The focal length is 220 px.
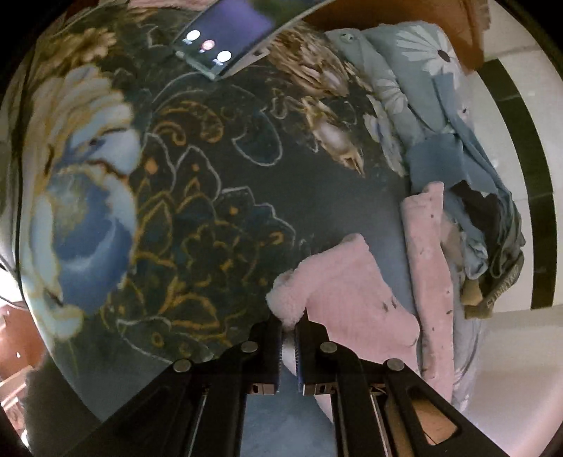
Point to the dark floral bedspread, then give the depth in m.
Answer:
(211, 183), 0.156 m

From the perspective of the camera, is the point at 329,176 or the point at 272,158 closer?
the point at 272,158

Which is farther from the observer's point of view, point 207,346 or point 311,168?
point 311,168

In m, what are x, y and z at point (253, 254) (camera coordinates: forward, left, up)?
(0.168, 0.024, -0.007)

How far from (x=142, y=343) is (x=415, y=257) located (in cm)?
37.2

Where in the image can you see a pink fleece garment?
(345,288)

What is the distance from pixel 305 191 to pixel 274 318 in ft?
0.485

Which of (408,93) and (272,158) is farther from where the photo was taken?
(408,93)

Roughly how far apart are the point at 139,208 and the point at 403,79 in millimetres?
554

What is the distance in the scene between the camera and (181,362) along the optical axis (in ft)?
0.219

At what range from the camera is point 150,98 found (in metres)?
0.128

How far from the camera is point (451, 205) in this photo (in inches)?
15.25

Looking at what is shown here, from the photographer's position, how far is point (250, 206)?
0.174 m

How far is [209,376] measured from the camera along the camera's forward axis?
0.208 feet

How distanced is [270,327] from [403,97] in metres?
0.534

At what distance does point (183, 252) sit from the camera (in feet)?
0.449

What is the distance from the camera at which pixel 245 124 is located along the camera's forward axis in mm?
183

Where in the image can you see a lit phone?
(218, 39)

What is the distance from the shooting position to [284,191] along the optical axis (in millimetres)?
200

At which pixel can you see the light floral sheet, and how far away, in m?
(405,77), 0.324 m

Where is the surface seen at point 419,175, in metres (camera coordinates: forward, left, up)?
(0.362, -0.274, 0.142)
